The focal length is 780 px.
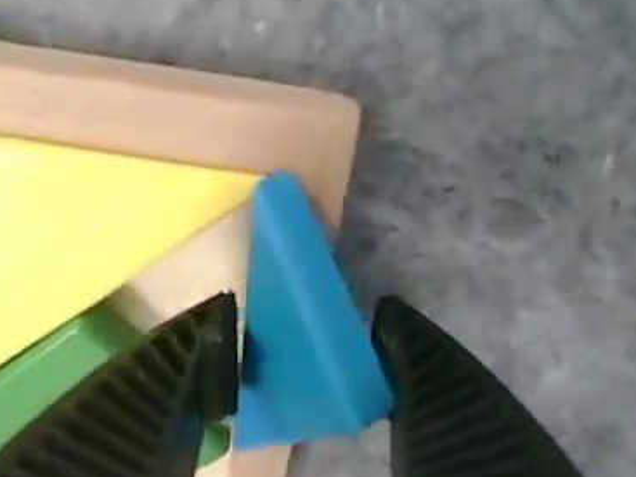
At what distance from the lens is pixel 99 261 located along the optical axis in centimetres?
11.8

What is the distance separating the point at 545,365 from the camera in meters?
0.14

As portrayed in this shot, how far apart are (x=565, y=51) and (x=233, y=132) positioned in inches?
1.92

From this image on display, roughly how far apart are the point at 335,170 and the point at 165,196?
25 mm

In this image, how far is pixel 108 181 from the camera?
0.367ft

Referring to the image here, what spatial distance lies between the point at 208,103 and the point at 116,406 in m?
0.04

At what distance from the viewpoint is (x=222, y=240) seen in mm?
124

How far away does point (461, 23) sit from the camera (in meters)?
0.11

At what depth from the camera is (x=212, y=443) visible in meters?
0.14

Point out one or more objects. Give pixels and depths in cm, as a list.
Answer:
- blue triangle [298,276]: 10.7 cm

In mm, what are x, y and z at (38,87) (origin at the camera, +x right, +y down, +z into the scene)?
(-39, -21, 106)

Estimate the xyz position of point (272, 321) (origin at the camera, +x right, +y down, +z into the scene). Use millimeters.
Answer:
(-6, 12, 114)

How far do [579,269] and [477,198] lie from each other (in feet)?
0.07

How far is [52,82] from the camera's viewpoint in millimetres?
106

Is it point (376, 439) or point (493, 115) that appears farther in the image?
point (376, 439)

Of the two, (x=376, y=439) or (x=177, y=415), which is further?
(x=376, y=439)

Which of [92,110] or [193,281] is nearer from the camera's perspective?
[92,110]

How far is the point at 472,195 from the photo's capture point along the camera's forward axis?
12.5 centimetres
